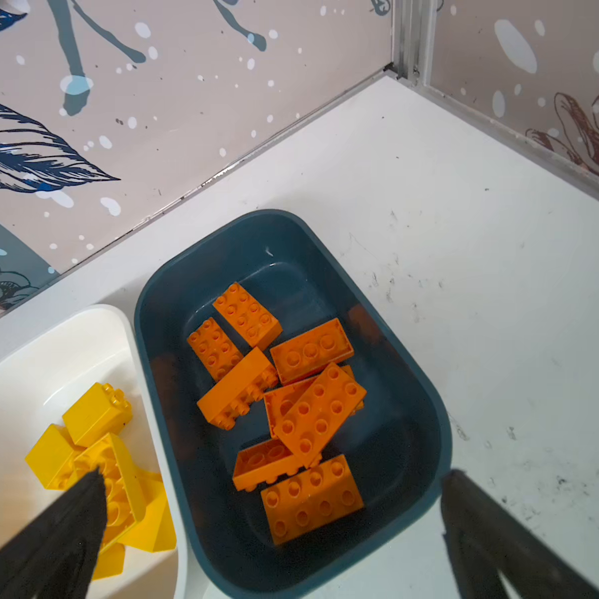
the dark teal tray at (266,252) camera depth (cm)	33.1
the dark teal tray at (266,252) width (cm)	16.5
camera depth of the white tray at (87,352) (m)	0.326
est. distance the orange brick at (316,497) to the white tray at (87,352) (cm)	24.5
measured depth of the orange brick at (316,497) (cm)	22.3
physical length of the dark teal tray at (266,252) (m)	0.246
